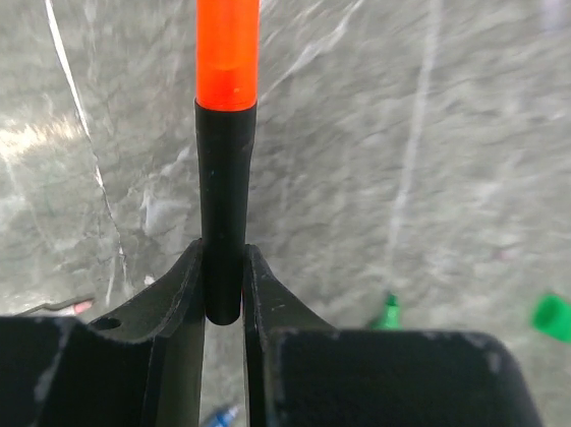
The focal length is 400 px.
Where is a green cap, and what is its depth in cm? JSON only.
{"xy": [552, 318], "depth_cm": 27.7}
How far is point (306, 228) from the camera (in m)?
0.221
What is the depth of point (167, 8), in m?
0.186
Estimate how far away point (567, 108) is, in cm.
26.5
